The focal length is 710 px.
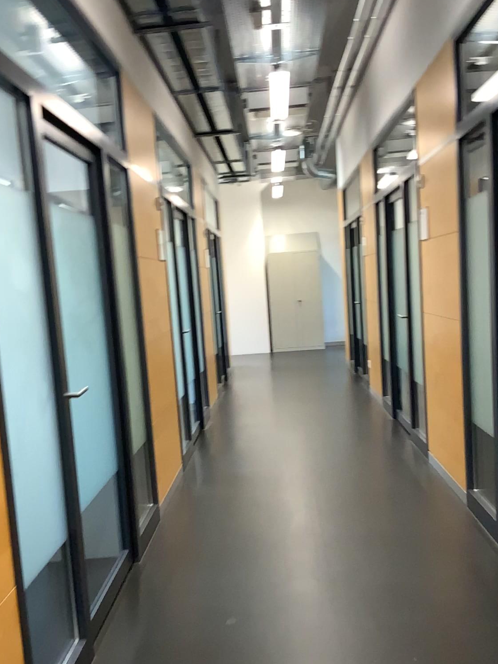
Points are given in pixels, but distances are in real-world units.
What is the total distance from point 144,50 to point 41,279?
3000 mm

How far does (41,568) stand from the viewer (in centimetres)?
227

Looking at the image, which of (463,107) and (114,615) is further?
(463,107)

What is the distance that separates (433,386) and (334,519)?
113cm

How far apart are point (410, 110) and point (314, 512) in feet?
8.55

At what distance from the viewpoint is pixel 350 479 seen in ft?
15.4

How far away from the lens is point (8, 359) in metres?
2.09

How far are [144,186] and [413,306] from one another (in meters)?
2.02

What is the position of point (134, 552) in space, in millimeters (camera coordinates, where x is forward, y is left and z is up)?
(3520, 578, -1114)

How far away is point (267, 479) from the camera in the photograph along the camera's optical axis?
482 centimetres

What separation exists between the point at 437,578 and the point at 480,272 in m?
1.42

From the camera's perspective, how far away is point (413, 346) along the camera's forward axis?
502 centimetres

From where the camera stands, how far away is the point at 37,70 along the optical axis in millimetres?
4046

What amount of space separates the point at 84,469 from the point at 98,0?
8.13 feet

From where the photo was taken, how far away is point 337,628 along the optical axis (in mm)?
2732

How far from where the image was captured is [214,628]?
279cm

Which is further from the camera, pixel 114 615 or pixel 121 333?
pixel 121 333

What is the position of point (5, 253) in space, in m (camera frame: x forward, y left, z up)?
(2.15, 0.74, 0.24)

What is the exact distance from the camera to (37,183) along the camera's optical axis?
2.55 m

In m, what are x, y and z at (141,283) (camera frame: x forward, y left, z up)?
(4.13, 0.63, 0.28)

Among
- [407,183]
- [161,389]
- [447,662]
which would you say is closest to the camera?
[447,662]

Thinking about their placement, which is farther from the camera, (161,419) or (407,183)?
(407,183)

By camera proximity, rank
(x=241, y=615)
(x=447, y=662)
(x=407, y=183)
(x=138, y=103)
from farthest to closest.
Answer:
(x=407, y=183) > (x=138, y=103) > (x=241, y=615) > (x=447, y=662)
